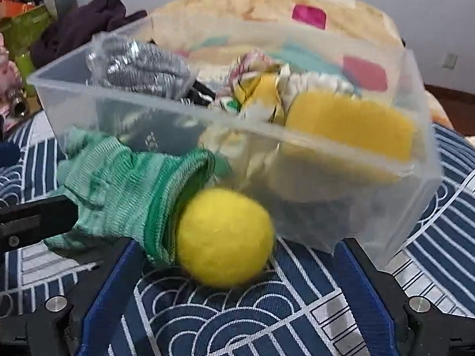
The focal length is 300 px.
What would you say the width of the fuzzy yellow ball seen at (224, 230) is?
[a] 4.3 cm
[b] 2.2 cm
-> [a]
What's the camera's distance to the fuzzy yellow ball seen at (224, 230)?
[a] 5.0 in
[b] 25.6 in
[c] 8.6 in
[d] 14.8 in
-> [a]
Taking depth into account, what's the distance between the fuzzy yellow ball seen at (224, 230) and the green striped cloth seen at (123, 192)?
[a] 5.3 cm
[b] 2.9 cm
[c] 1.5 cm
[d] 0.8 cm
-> [a]
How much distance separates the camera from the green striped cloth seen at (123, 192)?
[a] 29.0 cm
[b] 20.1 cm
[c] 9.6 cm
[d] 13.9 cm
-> [d]
